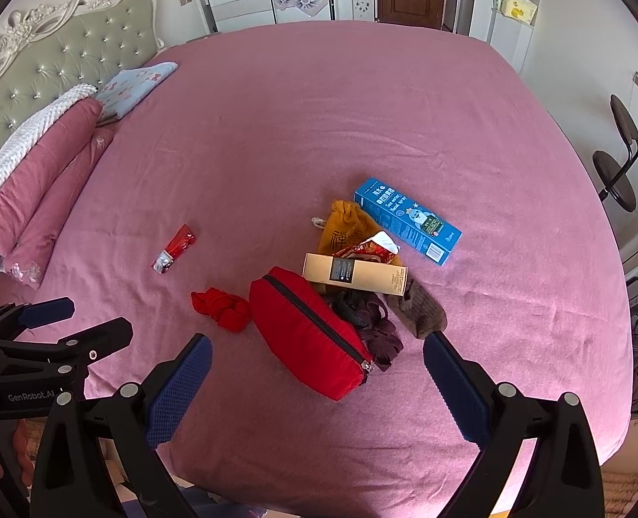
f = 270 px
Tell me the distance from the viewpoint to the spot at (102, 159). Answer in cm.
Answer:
65 cm
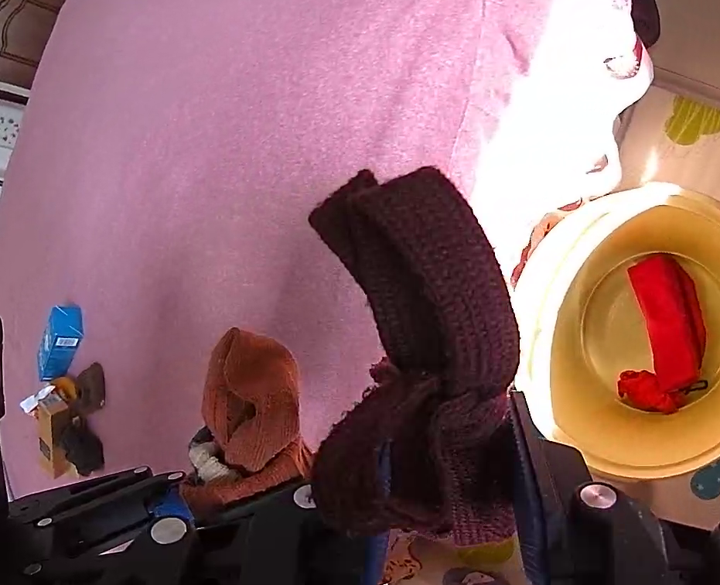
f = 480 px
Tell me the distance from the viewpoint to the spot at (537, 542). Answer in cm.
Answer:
7 cm
